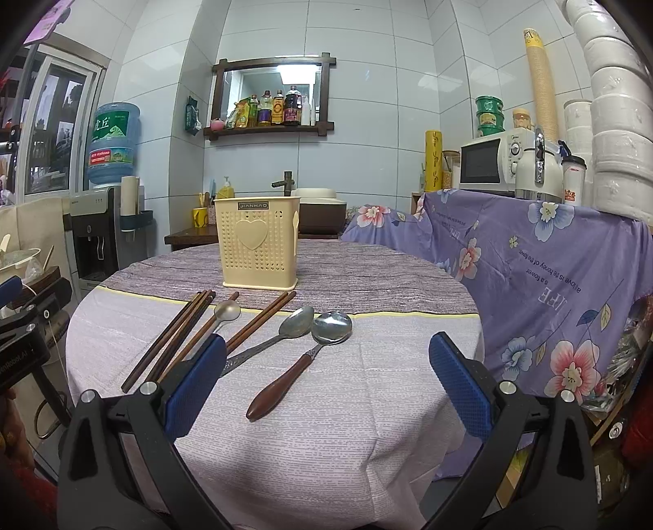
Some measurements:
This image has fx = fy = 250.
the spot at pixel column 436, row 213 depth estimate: 1124 mm
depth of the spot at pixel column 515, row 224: 583 mm
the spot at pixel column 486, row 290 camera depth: 667 mm
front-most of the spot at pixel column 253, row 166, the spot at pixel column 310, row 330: the spot at pixel column 310, row 330
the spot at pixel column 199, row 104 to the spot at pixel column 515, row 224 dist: 1630 mm
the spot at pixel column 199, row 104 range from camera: 1116 mm
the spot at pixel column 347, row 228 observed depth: 1033 mm
